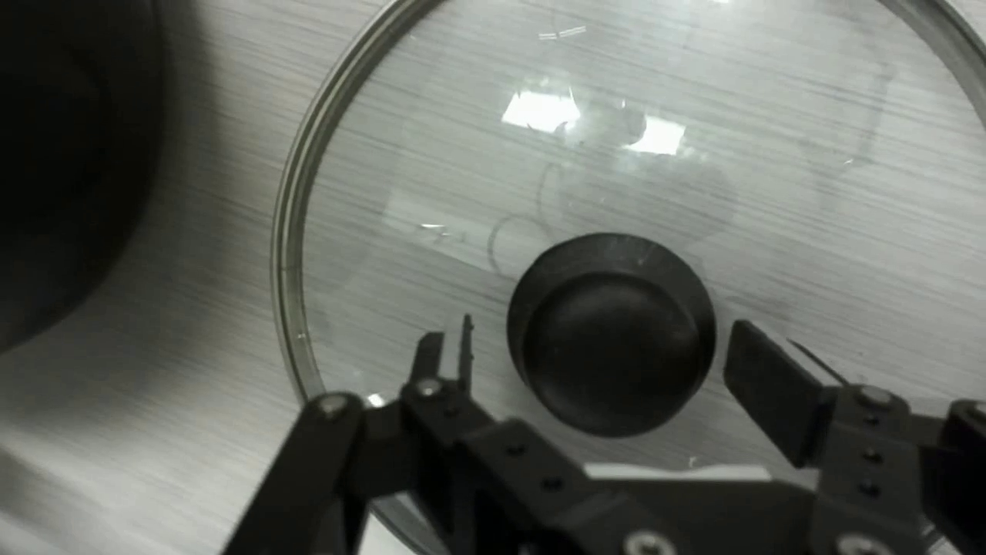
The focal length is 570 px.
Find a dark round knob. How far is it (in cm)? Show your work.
Location: (611, 318)
Edge pixels: (538, 257), (684, 403)
Span in pixels = sqrt((684 - 538)^2 + (403 - 257)^2) = 206 px
True span: about 5.5 cm
Depth = focal length * true span / span in pixels = 570 * 5.5 / 206 = 15.2 cm
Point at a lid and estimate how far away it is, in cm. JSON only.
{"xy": [744, 132], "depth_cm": 17.6}
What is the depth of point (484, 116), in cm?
19.3
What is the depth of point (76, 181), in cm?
17.6
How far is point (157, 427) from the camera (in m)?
0.25
